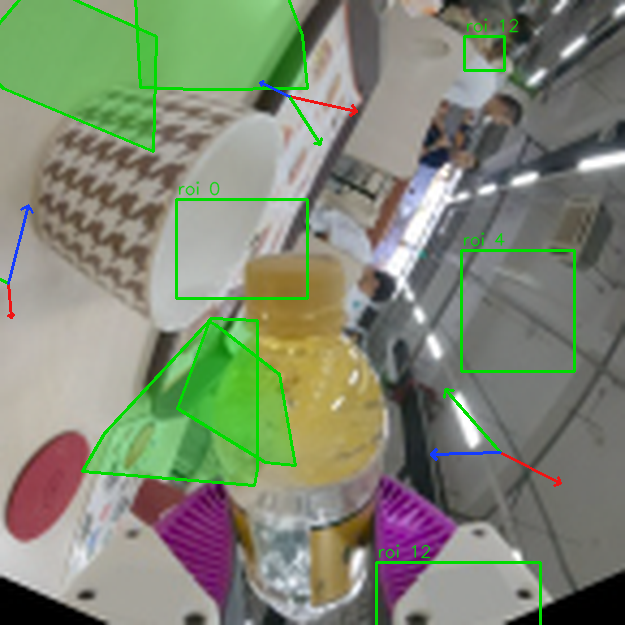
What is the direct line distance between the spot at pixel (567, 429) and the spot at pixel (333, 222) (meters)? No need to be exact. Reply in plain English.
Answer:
That's roughly 3.1 metres.
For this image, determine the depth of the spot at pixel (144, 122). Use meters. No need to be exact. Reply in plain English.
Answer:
It's roughly 0.1 metres from the lens.
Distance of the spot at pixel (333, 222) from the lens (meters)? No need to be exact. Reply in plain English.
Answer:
2.5 metres.
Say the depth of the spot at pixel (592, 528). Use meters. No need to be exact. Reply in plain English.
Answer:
2.1 metres or so.
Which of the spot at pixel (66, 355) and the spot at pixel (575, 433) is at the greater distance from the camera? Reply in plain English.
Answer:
The spot at pixel (575, 433), by depth.
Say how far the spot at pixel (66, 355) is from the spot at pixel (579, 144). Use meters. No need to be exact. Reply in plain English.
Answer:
~5.7 metres
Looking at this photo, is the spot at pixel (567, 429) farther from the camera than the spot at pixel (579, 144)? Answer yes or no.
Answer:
no
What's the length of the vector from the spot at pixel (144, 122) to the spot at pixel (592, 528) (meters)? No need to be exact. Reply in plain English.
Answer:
~3.7 metres
